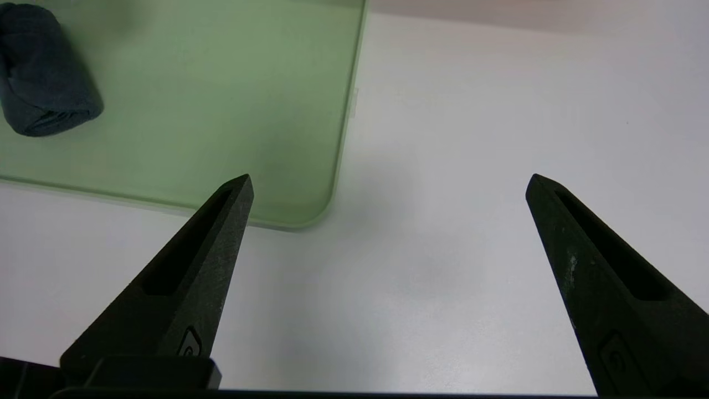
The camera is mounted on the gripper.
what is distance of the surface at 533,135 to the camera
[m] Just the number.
0.322

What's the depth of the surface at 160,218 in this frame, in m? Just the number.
0.315

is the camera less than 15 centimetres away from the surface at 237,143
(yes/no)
no

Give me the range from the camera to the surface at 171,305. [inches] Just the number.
2.7

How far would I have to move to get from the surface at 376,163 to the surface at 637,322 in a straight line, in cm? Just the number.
26.1

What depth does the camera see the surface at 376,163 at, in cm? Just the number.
32.0

